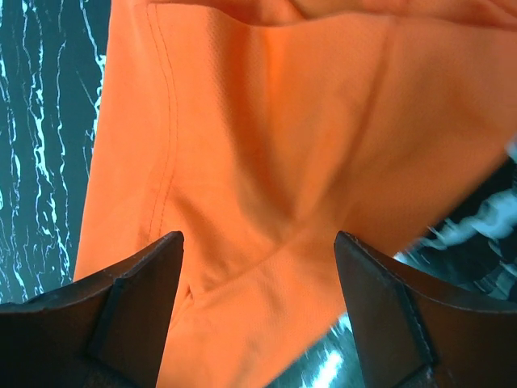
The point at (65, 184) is 0 cm above the table.
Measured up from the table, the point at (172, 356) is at 2 cm.
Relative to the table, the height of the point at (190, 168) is 2 cm.
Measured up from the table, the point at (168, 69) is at 2 cm.
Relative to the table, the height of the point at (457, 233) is 0 cm.
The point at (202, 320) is 2 cm above the table.
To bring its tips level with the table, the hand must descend 4 cm.
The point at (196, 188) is 2 cm above the table.
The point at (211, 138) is 2 cm above the table.
